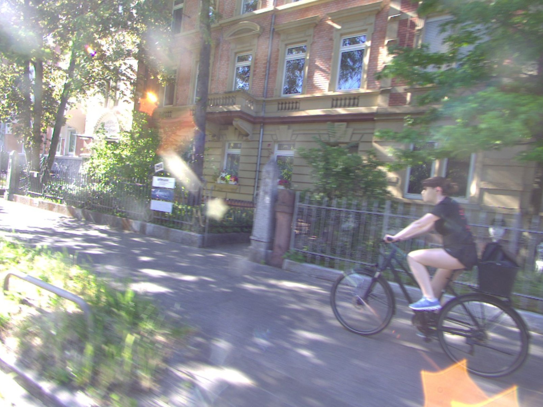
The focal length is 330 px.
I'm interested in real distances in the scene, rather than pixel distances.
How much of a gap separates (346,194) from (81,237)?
5.98 meters

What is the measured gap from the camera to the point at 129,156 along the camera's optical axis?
12.2 m

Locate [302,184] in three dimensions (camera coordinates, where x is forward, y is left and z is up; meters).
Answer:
(12.79, -1.16, 0.69)

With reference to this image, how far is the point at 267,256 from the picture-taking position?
6.44 m

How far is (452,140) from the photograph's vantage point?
462 cm

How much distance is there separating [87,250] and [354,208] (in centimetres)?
498

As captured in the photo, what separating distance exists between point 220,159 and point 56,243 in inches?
353

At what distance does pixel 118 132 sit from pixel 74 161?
6942 millimetres

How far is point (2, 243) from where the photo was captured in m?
5.54

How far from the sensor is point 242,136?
14.3 metres

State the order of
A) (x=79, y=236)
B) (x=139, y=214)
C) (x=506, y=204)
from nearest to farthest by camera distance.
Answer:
(x=79, y=236)
(x=139, y=214)
(x=506, y=204)

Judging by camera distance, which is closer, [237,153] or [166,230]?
[166,230]

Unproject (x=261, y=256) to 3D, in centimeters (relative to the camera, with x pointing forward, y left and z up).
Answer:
(644, 20, -98)

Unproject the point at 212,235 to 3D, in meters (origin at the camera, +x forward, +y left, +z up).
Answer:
(7.94, 1.41, -0.74)

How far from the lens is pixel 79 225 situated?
9.14 metres

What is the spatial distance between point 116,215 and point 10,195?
7.29 metres

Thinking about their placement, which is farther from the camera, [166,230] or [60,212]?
[60,212]

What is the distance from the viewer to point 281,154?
13.7 meters

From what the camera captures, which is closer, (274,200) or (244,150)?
(274,200)

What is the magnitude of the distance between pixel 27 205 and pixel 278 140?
985 cm

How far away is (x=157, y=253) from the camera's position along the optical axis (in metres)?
6.55

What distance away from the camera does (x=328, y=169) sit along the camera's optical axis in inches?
243

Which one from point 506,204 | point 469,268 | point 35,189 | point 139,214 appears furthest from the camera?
point 35,189
